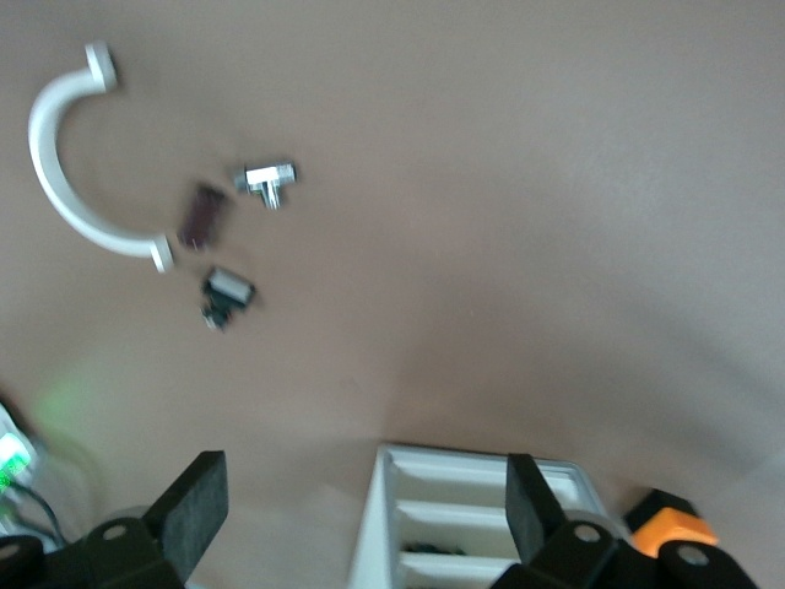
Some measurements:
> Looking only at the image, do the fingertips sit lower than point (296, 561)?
No.
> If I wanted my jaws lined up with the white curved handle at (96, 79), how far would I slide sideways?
Left by 248 millimeters.
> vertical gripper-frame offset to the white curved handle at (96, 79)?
Up by 230 millimeters.
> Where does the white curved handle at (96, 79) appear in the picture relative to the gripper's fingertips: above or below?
Above.
